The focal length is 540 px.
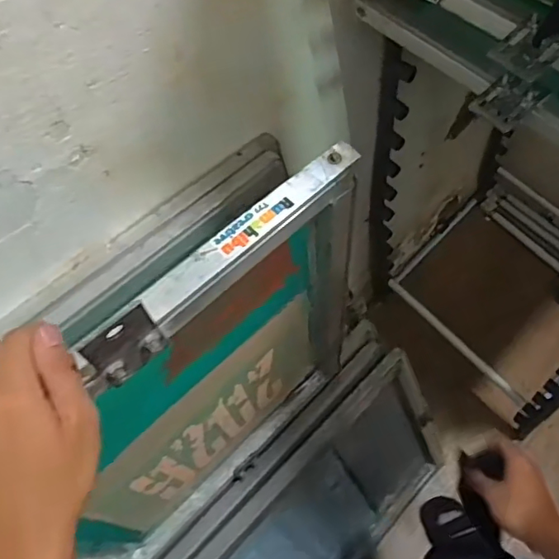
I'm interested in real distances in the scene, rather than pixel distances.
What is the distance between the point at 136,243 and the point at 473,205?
1.270 m

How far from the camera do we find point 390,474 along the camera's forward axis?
1399mm

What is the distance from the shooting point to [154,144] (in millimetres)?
626

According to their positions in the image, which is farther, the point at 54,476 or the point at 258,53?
the point at 258,53

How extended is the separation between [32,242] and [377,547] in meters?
1.141

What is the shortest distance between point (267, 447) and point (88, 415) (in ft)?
2.202

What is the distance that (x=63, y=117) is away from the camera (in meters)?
0.527

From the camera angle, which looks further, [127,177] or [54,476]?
[127,177]

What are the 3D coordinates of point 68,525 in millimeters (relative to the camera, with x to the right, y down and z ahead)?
(-114, 136, 351)

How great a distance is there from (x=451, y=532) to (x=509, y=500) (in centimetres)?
78.7

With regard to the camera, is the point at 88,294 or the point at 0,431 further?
the point at 88,294

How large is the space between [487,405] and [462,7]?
116.0 cm

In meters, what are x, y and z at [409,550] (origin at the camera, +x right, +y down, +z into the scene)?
(0.323, 0.638, 1.347)

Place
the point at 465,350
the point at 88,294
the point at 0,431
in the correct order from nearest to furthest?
1. the point at 0,431
2. the point at 88,294
3. the point at 465,350

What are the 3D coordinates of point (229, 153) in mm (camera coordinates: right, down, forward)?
(-63, -172, 722)

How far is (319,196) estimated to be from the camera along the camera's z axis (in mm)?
432

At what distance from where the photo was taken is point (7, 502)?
1.111 feet

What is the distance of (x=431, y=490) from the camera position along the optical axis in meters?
1.341

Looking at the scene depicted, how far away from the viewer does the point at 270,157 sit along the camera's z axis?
717 millimetres

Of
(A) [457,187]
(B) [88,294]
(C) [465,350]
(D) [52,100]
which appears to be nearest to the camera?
(D) [52,100]

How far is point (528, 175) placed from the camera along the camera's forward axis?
1.464 m

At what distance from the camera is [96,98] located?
0.533m

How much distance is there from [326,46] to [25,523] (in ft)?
2.013
